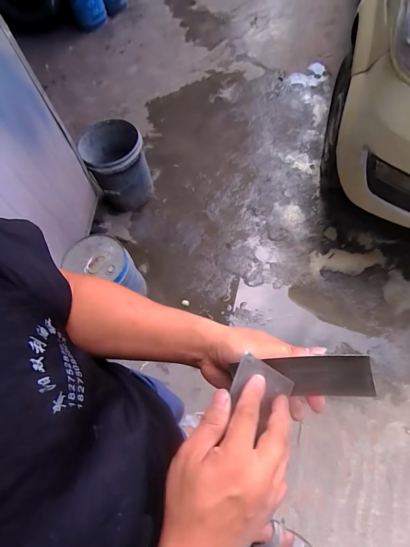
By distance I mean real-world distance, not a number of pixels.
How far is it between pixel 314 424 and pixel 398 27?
1380 millimetres

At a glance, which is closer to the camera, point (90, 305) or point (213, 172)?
point (90, 305)

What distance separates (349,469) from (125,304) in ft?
4.124

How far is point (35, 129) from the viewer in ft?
3.480

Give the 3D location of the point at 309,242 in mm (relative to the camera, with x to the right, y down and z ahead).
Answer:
(561, -164, 1701)

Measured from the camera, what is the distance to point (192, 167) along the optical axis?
201.9 cm

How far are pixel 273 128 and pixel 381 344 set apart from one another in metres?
1.483

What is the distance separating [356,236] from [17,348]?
1.755m

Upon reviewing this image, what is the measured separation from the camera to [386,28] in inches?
37.32

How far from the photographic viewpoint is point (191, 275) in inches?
64.07

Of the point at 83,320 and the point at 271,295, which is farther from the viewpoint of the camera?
the point at 271,295

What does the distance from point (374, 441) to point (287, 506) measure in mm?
431

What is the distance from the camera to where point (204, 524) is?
0.223 m

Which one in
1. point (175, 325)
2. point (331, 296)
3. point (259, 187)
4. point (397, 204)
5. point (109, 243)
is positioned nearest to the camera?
point (175, 325)

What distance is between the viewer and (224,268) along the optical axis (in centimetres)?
168.0

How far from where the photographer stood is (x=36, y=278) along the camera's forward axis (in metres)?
0.312

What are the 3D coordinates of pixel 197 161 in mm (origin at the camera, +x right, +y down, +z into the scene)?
(-46, -714, 2038)

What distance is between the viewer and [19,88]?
0.965 metres

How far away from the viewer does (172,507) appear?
0.763ft

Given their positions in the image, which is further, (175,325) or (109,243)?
(109,243)

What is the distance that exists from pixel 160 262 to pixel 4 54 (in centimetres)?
101.8

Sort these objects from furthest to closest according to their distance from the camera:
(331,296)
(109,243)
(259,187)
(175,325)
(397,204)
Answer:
(259,187) > (331,296) > (109,243) > (397,204) > (175,325)

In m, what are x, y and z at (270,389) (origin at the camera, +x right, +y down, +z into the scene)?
(0.065, 0.116, 0.319)
